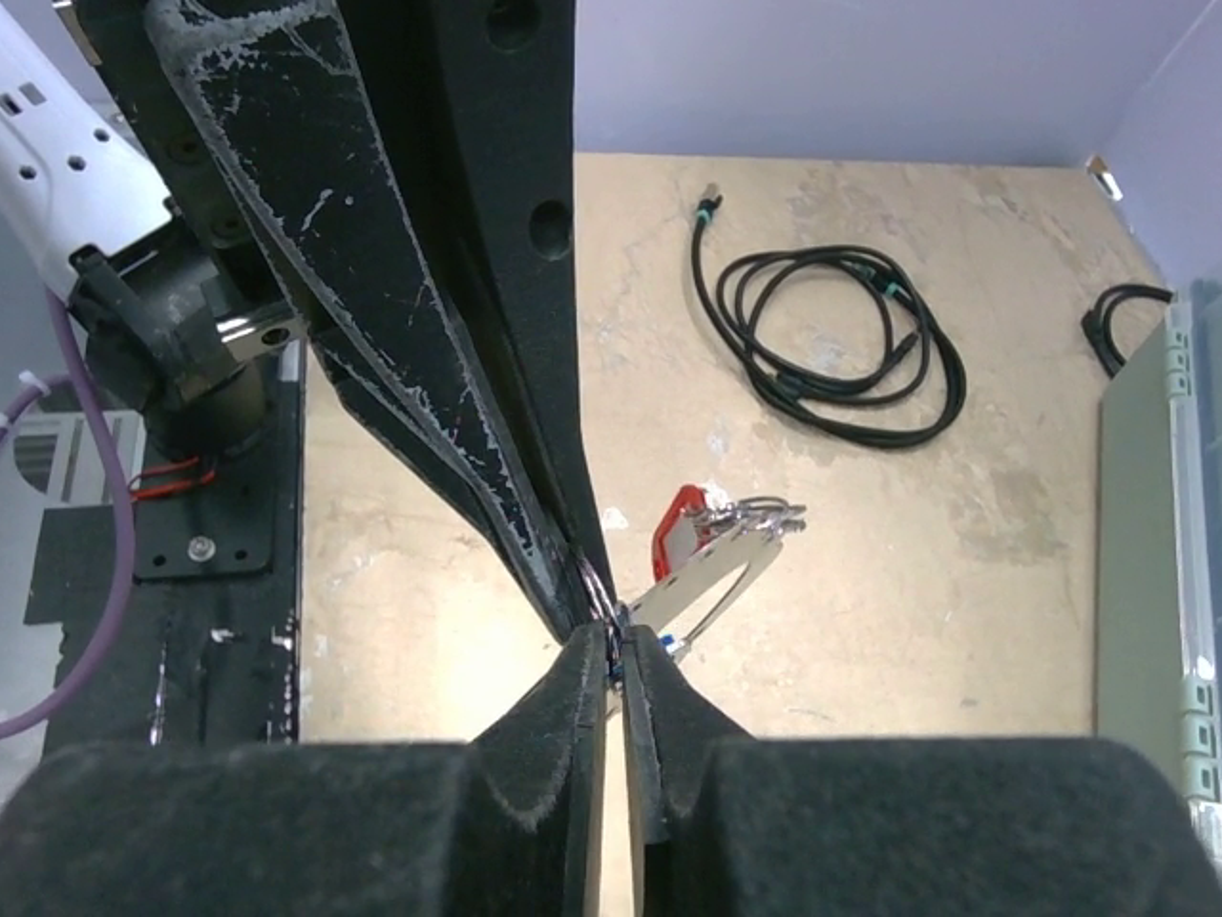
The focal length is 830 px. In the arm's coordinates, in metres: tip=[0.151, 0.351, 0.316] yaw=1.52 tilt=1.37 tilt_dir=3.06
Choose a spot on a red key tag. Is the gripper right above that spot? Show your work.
Red key tag: at (680, 535)
Spot straight below the gripper: (515, 847)
Error right in the picture ≈ 0.018 m
Error up in the picture ≈ 0.031 m
Picture right, in the arm's axes = (cos(yaw), sin(yaw)) = (cos(1.52), sin(1.52)) = (0.051, 0.999)
Picture up, in the arm's axes = (-sin(yaw), cos(yaw)) = (-0.999, 0.051)
Move = error right · picture right + error up · picture up = 0.018 · (0.051, 0.999) + 0.031 · (-0.999, 0.051) = (-0.030, 0.020) m
New position = tip + move = (0.151, 0.351) + (-0.030, 0.020) = (0.121, 0.371) m
Distance to move = √((-0.030)² + 0.020²) = 0.036 m
Lined up (within 0.02 m)? 0.036 ≥ 0.02, so no
